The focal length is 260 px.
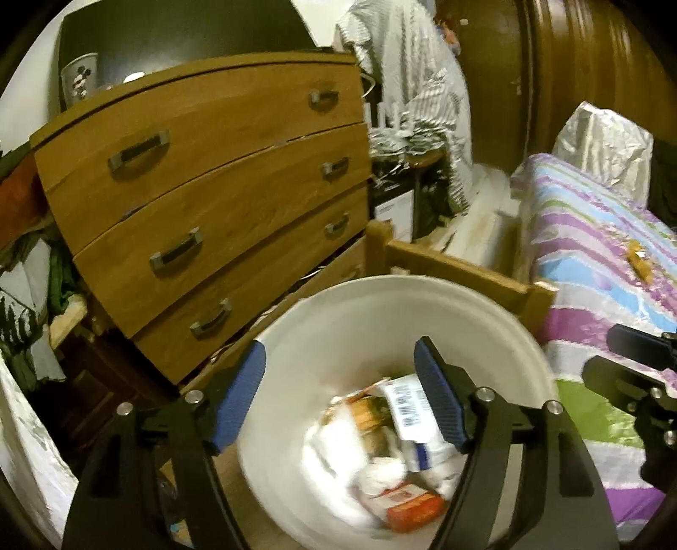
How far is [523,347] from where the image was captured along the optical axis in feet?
0.58

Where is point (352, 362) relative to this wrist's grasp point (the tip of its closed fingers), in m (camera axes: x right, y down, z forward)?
(0.014, 0.062, 0.166)

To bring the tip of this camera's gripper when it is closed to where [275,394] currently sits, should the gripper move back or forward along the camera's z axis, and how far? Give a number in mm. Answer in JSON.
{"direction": "forward", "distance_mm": 80}

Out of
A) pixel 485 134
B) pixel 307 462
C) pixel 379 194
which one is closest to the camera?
pixel 307 462

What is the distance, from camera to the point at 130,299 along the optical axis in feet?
1.08

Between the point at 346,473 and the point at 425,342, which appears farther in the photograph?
the point at 346,473

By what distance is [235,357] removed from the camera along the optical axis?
574 mm

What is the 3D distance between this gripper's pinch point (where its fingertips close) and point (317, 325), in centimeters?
11.6

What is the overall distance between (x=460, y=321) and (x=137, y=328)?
49.4cm

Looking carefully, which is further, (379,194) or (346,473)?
(379,194)

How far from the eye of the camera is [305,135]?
0.52 metres

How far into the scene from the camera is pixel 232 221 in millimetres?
458

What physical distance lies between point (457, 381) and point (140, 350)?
0.53 meters

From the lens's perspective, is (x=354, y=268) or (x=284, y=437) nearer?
(x=284, y=437)

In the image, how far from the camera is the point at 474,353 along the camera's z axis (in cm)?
22.7

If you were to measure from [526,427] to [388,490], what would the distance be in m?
0.25

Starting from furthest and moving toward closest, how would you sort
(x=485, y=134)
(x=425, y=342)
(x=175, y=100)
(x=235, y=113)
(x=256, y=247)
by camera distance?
(x=485, y=134), (x=256, y=247), (x=235, y=113), (x=175, y=100), (x=425, y=342)

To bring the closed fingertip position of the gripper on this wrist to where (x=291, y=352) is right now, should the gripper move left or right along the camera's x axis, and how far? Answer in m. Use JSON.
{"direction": "left", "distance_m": 0.045}

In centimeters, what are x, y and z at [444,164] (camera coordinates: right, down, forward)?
(47.9, -53.6, 104.7)

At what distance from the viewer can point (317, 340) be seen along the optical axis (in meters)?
0.25

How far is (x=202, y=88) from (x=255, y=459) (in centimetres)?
49.6

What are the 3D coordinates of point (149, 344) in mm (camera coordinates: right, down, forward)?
(-368, 122, 388)

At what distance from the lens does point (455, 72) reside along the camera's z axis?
1113 mm

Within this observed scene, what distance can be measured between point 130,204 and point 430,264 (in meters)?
0.44

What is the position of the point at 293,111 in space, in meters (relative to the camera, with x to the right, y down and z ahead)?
(-0.101, -0.363, 0.465)

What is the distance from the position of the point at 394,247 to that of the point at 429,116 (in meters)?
1.08

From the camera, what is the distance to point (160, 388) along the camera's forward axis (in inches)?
18.87
